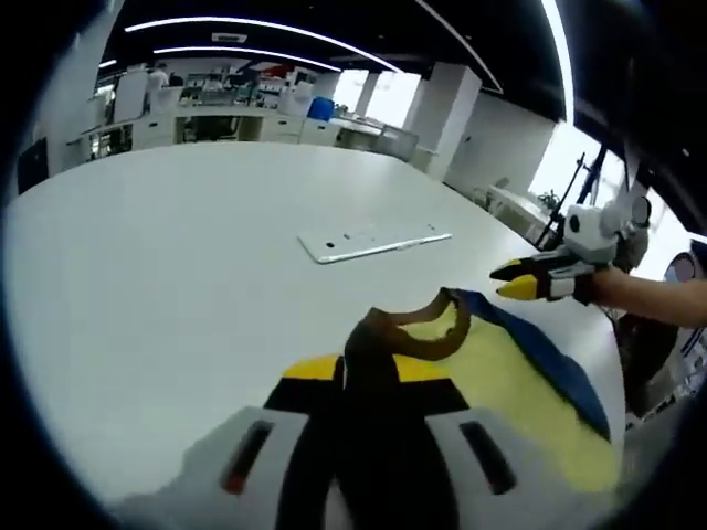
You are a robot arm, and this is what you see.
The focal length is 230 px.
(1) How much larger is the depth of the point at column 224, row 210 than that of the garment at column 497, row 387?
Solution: 10.8 centimeters
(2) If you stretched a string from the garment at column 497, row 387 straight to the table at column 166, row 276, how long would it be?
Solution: 33.9 centimeters
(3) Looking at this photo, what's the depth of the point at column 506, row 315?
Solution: 26.7 centimeters
